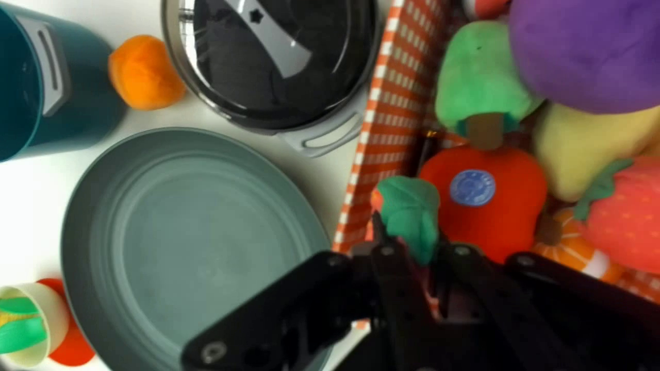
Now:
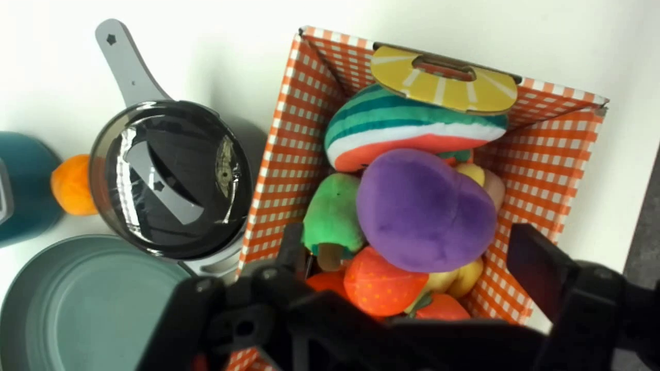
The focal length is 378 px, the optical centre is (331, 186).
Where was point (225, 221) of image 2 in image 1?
[335, 69]
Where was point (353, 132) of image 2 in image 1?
out of view
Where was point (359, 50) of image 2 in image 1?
out of view
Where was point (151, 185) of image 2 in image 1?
[245, 15]
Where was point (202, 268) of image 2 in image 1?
[303, 143]
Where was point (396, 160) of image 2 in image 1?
out of view
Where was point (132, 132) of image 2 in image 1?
out of view
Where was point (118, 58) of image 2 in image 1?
out of view
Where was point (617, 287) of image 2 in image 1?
on the gripper
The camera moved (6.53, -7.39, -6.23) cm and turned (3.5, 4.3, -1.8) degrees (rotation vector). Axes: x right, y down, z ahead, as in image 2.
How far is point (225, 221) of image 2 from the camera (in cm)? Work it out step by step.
In image 1: (335, 69)
Lens distortion: small
With the camera's turn undone = (335, 69) rotated by (-3.5, -4.3, 1.8) degrees = (310, 93)
Parallax in y = 93 − 221 = -128 px
Pixels from centre = 93 − 186 = -93 px
Depth = (focal length × move down − pixels from centre × move ahead) ÷ parallax = (378 × (-7.39) − (-93) × (-6.23)) ÷ (-128) = (-2793.42 − 579.39) ÷ (-128) = -3372.81 ÷ (-128) = 26.4 cm
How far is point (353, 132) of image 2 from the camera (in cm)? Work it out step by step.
In image 1: out of view, so can't triangulate
Estimated depth ≈ 24.2 cm
